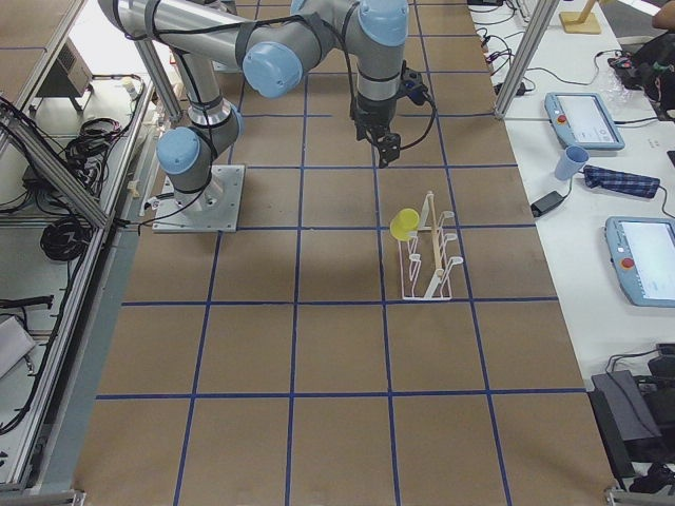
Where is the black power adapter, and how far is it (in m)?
(551, 199), 1.296 m
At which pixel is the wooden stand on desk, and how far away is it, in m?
(583, 22), 1.794 m
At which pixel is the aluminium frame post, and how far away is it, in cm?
(514, 82), 127.3 cm
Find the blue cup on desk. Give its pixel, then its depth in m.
(572, 159), 1.298 m
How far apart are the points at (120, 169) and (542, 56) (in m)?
2.181
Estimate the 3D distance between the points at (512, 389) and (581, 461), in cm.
19.4
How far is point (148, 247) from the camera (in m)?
1.150
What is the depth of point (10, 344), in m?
1.621
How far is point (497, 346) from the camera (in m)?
1.000
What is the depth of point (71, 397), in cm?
170.6
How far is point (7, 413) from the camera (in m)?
1.531
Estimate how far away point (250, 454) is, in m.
0.885
